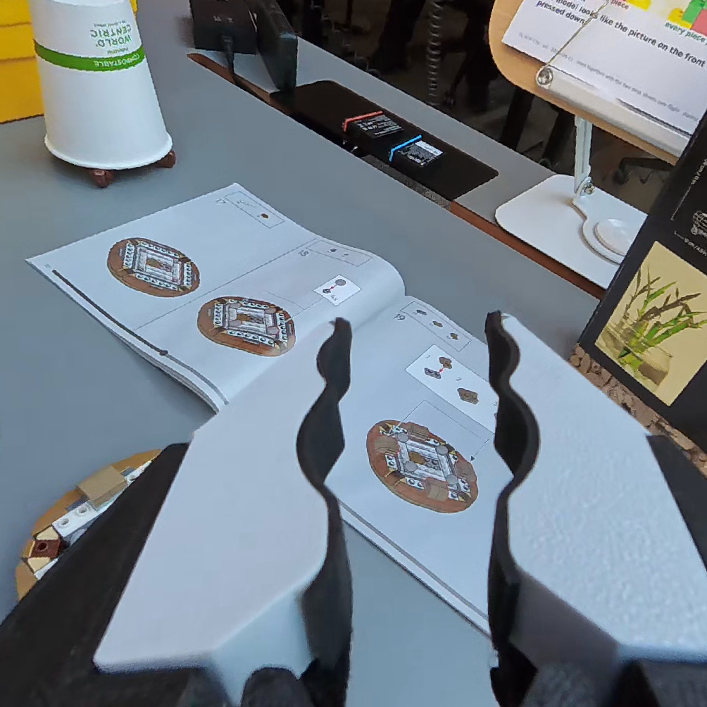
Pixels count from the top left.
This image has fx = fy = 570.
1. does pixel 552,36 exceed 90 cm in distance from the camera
No
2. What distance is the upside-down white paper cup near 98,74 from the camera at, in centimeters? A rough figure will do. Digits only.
44
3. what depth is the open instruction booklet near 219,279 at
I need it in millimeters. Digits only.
423
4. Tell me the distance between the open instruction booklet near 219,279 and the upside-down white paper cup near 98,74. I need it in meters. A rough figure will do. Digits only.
0.17
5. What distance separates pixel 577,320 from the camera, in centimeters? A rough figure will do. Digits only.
44
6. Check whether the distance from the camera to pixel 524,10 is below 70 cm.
Yes
